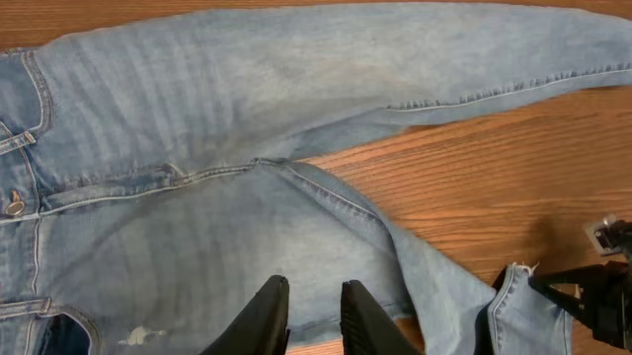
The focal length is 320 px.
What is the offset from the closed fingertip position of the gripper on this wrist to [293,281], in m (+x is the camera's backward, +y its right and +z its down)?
(-0.292, -0.027, 0.090)

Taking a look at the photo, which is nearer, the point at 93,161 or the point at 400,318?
the point at 93,161

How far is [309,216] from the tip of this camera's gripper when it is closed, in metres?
0.298

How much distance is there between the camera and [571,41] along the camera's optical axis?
1.567ft

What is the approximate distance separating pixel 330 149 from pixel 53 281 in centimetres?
33.7

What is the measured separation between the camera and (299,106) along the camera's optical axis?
1.297 ft

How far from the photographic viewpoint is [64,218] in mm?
342

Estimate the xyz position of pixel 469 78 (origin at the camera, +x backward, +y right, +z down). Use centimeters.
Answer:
(-44.2, 21.1, -13.9)

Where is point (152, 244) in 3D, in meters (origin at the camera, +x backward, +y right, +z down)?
(-0.358, -0.185, 0.073)

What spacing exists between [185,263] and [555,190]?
0.514 metres

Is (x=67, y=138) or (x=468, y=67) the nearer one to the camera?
(x=67, y=138)

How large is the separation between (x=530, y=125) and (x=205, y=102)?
447 millimetres

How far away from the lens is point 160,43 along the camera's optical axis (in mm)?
367

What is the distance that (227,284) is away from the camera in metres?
0.372

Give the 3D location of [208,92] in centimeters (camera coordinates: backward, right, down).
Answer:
(-37.5, -12.7, -10.2)

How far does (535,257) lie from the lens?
45.3cm

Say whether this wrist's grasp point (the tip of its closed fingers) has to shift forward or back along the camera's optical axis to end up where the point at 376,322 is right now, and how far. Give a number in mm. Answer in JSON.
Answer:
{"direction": "back", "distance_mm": 29}

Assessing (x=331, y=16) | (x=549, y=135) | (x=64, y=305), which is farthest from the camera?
(x=549, y=135)

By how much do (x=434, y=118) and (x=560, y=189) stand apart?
0.733 feet

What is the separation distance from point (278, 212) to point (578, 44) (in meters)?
0.512

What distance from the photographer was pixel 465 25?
444 mm

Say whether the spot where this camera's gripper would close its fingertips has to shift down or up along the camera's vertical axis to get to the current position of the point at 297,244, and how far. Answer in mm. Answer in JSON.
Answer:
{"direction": "down", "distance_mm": 45}

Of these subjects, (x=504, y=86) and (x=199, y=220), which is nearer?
(x=199, y=220)

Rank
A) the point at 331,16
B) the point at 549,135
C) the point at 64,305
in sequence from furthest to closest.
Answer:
the point at 549,135 > the point at 331,16 > the point at 64,305

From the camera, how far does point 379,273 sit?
1.337 feet

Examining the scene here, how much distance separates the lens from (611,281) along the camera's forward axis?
35.9 cm

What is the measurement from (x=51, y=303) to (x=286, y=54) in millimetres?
380
